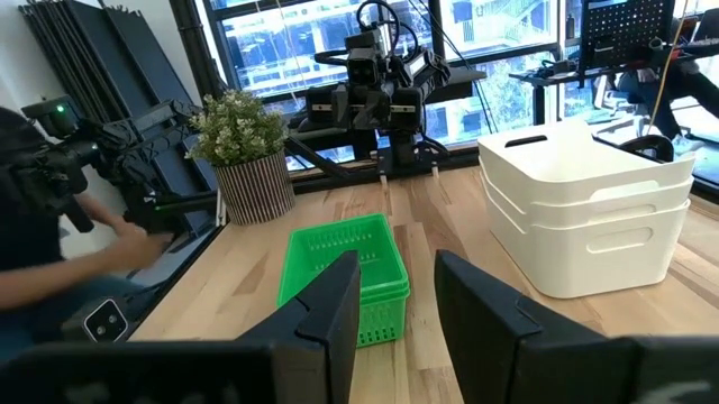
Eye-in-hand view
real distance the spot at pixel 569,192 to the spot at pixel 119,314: 485 millimetres
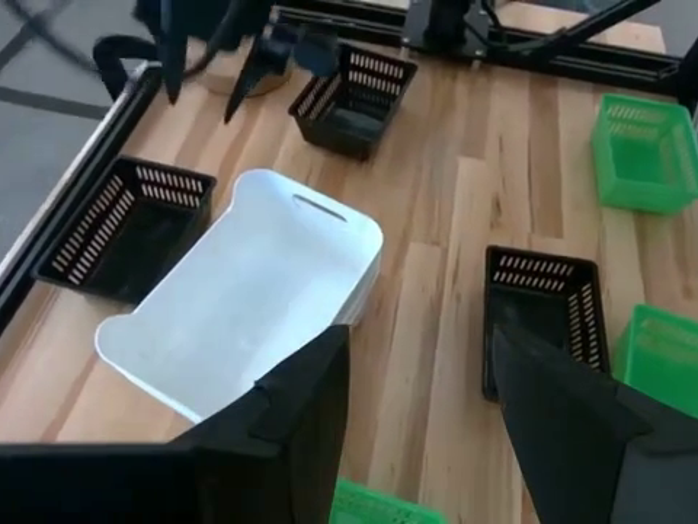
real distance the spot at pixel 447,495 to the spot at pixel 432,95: 506 millimetres
